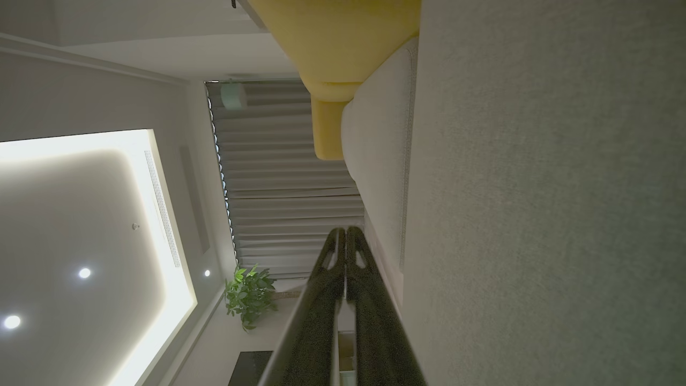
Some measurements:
- Estimate how far from the lens the spot at pixel x=95, y=148 is. Round it.
- 2.1 metres
- Estimate how far from the lens the spot at pixel x=159, y=253 is. Round it.
- 2.9 metres
- Estimate how far from the lens the spot at pixel x=174, y=257 is. Round it.
- 3.1 metres
